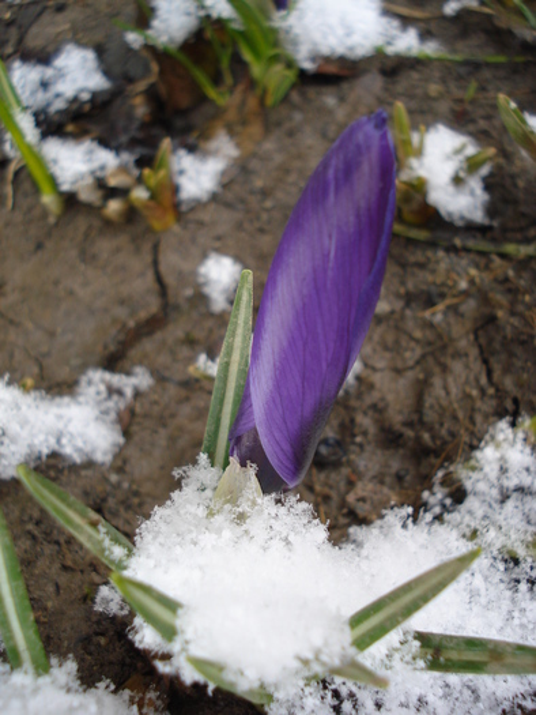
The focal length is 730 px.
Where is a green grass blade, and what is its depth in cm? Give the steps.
Position in the image: (230, 375)
Edge pixels: (214, 465), (249, 271)
Size in pixels = √((249 - 214)² + (465 - 271)²) = 197 px
Real size ≈ 2.7 cm
Distance = focal length × real size / size in pixels = 730 × 2.7 / 197 = 10.0 cm
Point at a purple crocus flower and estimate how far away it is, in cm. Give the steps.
Position in the image: (317, 304)
Edge pixels: (263, 489), (380, 110)
Size in pixels = √((380 - 263)² + (489 - 110)²) = 397 px
Real size ≈ 4.2 cm
Distance = focal length × real size / size in pixels = 730 × 4.2 / 397 = 7.7 cm
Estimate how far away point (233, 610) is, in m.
0.087
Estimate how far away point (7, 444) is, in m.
0.118
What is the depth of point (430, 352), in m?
0.128
